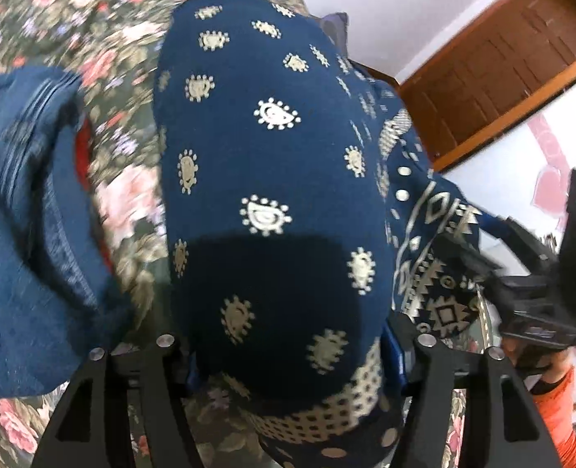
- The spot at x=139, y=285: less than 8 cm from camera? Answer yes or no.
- No.
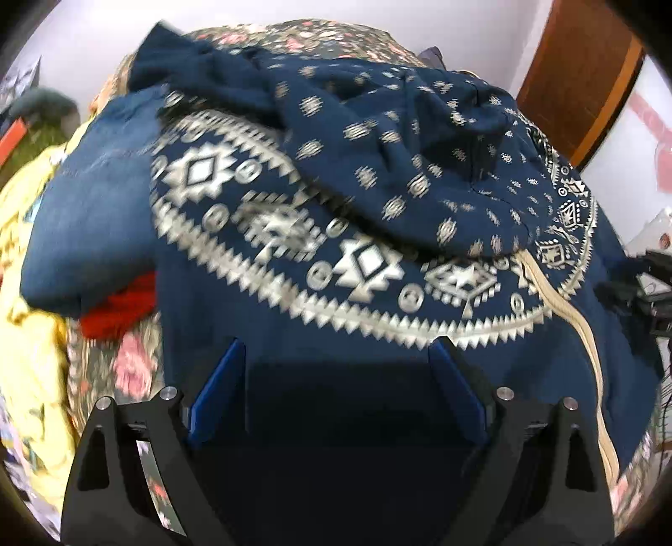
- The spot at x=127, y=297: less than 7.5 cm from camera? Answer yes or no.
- No.
